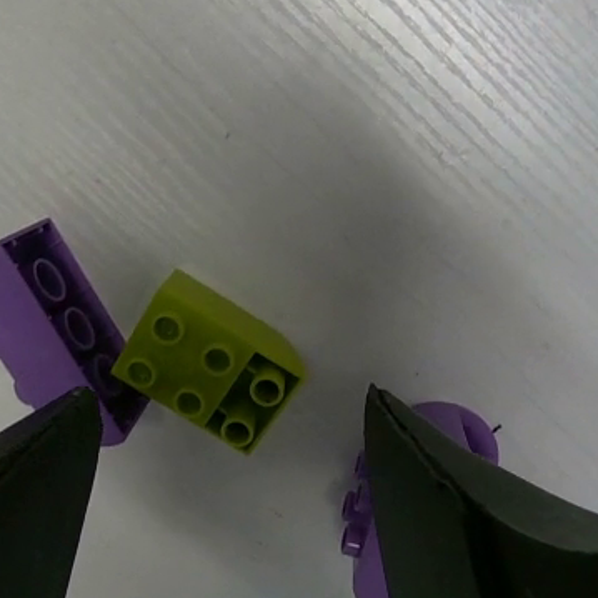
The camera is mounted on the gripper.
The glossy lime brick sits 1.3 inches from the gripper's fingertips.
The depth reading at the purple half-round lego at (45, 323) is 6.7 inches.
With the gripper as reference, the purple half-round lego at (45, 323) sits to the left.
